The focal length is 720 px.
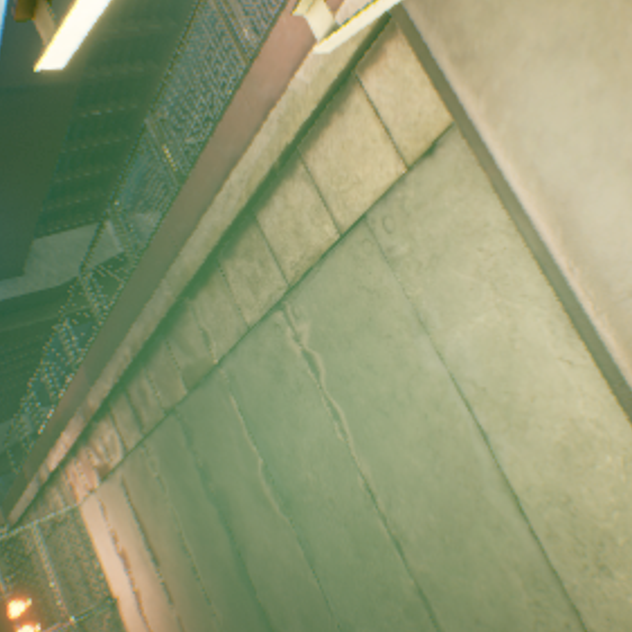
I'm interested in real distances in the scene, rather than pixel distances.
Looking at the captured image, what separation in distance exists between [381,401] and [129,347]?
5.92 meters

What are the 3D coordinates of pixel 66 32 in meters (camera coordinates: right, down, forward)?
(-1.17, -1.34, 3.37)

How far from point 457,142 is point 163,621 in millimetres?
12719

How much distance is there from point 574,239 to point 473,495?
327cm

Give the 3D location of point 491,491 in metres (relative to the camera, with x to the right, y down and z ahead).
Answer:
(1.58, 1.55, 6.47)

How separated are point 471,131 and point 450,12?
38.7 inches

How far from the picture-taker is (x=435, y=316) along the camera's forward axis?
21.1ft

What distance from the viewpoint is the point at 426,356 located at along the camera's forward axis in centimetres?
667

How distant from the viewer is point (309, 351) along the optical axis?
26.8 ft

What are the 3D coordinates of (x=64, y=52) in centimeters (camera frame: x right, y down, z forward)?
(-126, -133, 359)

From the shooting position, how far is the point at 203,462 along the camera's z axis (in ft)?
37.1

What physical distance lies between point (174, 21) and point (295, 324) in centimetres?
1464

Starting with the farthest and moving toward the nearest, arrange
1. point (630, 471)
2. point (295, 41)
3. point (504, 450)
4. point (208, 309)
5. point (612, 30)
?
point (208, 309) > point (295, 41) > point (504, 450) > point (630, 471) > point (612, 30)

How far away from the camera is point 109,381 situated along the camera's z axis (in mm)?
13192

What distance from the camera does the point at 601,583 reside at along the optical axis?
5755 millimetres

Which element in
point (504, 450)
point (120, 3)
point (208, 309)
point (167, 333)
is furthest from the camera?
point (120, 3)

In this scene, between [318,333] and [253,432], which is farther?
[253,432]

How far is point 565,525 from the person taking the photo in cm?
589

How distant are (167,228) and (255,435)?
329 cm

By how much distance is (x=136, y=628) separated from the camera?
16.7m

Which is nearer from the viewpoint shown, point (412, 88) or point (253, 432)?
point (412, 88)

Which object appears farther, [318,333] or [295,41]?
[318,333]

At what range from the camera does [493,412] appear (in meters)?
6.22
